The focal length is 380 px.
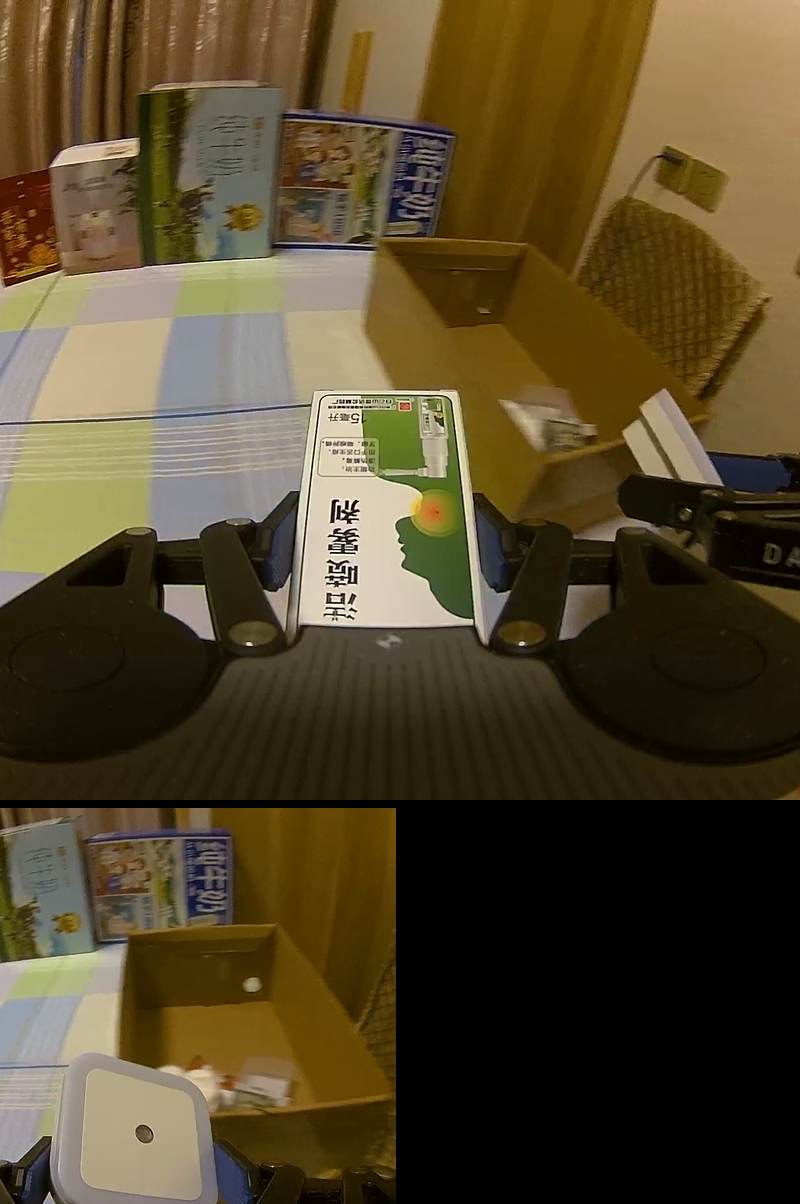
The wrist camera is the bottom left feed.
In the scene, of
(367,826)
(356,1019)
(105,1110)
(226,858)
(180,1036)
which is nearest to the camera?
(105,1110)

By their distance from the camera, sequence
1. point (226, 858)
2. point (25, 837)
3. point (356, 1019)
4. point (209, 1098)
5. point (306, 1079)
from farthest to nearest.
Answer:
point (356, 1019)
point (226, 858)
point (25, 837)
point (306, 1079)
point (209, 1098)

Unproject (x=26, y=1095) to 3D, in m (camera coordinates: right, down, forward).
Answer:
(-0.209, 0.107, 0.431)

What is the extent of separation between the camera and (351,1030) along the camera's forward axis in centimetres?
33.2

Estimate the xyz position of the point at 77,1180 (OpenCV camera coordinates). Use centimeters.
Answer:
(-3.3, 5.0, 9.7)

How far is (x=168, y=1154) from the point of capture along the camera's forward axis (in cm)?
11.9

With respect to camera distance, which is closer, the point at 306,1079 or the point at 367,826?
the point at 306,1079

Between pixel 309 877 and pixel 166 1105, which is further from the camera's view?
pixel 309 877

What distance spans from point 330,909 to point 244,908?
0.218 meters

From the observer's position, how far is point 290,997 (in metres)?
0.503

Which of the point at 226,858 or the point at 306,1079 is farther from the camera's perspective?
the point at 226,858

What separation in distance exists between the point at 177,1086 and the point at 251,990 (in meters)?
0.454

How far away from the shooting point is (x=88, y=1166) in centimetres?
10.2

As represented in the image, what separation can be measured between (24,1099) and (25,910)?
0.410 meters

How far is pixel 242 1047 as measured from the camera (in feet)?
1.671

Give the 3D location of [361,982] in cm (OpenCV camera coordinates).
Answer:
(45.7, -7.5, 100.7)

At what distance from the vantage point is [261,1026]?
0.546 metres

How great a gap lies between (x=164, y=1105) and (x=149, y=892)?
647 millimetres

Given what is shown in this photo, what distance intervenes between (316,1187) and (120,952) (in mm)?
700

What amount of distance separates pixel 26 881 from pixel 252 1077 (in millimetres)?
533

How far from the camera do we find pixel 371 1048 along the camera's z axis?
906 mm

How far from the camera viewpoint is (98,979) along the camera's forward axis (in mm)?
660

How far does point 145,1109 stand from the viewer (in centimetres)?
12.7
